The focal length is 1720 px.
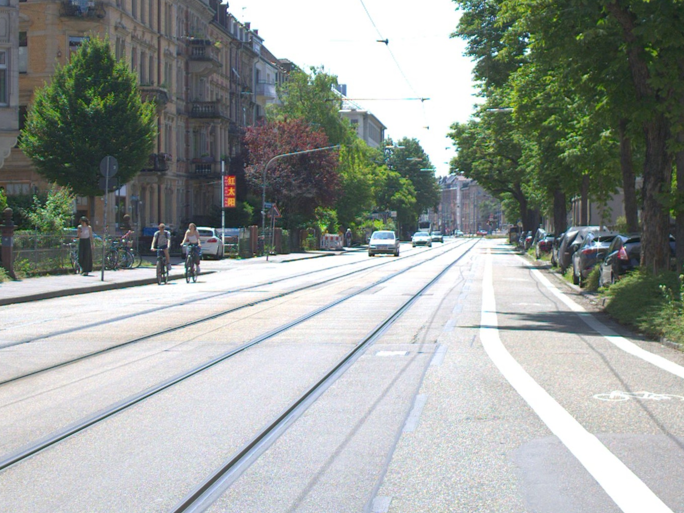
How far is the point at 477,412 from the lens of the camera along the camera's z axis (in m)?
13.7

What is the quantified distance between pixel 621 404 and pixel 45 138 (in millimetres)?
56442

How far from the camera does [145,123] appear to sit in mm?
68497

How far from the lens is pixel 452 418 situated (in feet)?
43.5

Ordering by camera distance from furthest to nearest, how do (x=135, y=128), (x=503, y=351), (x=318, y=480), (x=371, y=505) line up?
(x=135, y=128) > (x=503, y=351) > (x=318, y=480) > (x=371, y=505)

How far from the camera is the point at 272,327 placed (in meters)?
24.8

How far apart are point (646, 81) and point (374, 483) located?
2474cm

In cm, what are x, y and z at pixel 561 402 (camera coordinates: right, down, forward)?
(183, 121, 1440)

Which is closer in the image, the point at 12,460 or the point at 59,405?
the point at 12,460

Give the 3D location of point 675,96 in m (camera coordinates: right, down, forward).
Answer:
(6.50, -3.10, 33.63)

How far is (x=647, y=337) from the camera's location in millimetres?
23043

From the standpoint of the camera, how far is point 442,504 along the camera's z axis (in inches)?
367

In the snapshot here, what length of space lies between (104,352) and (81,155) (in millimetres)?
49016

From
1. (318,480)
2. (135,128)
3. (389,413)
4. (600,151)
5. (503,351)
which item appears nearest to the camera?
(318,480)

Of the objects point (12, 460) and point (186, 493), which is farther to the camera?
point (12, 460)

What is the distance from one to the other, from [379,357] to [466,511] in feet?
33.7

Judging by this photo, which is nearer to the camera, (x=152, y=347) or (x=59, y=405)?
(x=59, y=405)

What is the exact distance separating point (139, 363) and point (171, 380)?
6.67ft

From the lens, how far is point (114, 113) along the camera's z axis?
224 ft

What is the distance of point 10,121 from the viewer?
64484 mm

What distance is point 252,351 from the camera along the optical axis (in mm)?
20256

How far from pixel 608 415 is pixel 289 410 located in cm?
255

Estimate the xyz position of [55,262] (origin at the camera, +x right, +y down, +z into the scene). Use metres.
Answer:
(-8.17, 0.17, 48.82)
